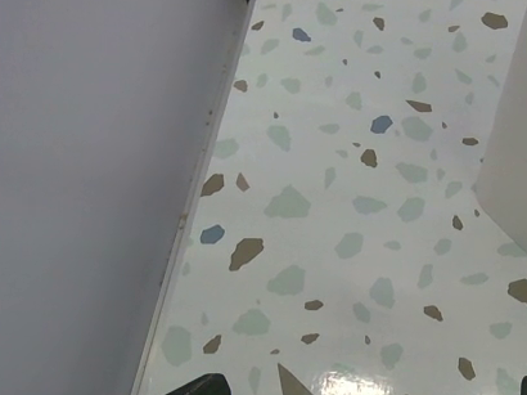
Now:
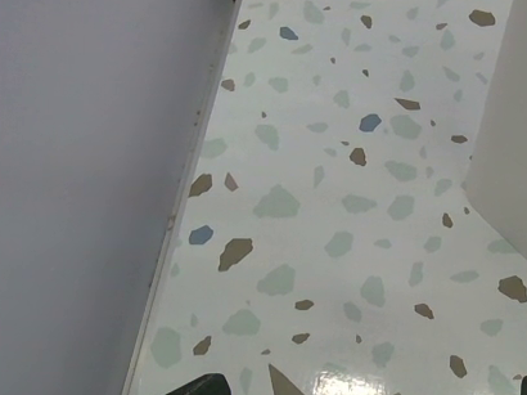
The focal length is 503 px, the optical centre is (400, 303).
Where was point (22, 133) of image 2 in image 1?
[39, 132]
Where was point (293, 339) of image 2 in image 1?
[303, 339]
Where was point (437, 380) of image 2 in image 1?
[445, 382]
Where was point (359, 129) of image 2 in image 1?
[370, 130]
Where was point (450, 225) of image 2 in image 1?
[460, 228]
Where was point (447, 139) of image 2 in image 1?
[459, 141]
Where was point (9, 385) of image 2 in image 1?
[23, 380]
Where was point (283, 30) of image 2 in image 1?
[296, 31]
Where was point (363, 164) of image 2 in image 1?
[373, 165]
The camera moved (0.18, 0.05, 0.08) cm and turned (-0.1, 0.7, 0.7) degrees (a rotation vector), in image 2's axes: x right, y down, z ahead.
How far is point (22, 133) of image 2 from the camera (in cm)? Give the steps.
In image 1: (39, 132)
Lens distortion: too large to triangulate
Depth by eye: about 23.5 cm
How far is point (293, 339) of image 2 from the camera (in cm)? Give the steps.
In image 1: (303, 339)
Lens distortion: small
With the camera's turn undone = (303, 339) rotated by (0.1, -0.7, -0.7) degrees = (297, 339)
Disparity in x = 297 - 293 = 4 px, too small to triangulate
Depth by eye: about 29.5 cm
